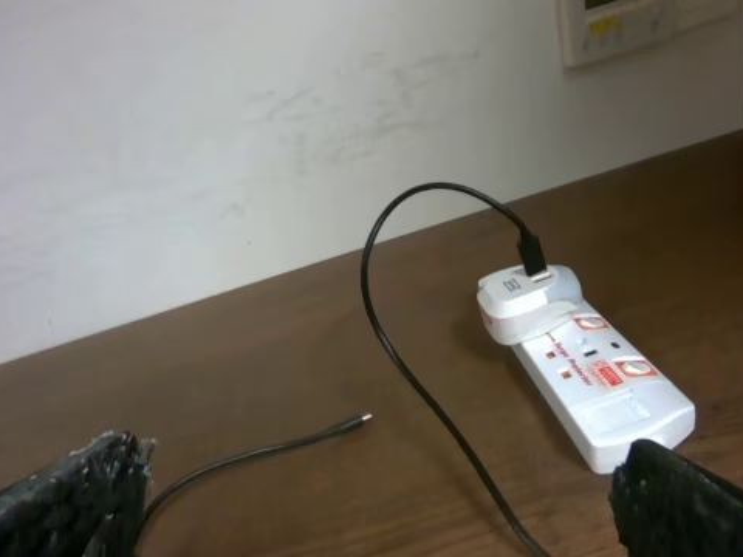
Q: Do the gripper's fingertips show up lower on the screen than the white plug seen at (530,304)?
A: Yes.
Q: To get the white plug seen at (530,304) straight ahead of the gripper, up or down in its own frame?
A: Down.
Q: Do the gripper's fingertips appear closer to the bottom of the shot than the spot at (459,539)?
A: No.
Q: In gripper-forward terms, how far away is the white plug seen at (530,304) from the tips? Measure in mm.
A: 235mm.
